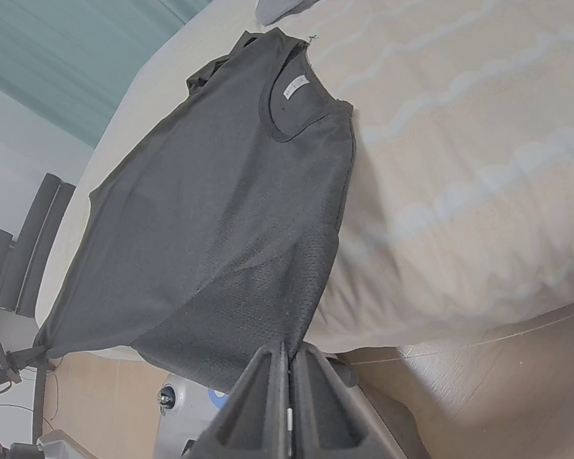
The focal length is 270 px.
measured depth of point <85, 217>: 61.2 cm.
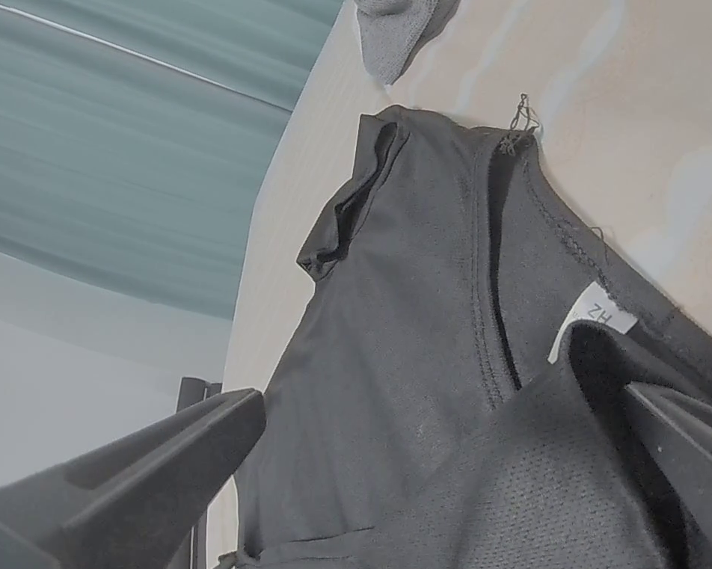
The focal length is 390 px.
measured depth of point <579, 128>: 12.1 cm.
